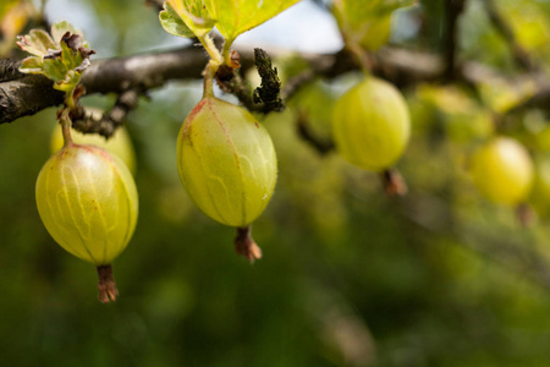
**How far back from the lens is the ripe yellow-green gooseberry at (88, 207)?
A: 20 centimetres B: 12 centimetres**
B

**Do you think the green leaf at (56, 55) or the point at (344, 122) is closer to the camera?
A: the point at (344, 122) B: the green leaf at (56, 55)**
B

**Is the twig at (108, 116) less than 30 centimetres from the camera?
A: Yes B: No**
A

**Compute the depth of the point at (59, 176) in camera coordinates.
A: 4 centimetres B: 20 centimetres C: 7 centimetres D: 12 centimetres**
D

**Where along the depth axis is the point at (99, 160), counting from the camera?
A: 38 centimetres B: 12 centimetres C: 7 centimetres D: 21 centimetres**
B

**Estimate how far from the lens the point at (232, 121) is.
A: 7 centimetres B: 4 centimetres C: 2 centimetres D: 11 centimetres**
D

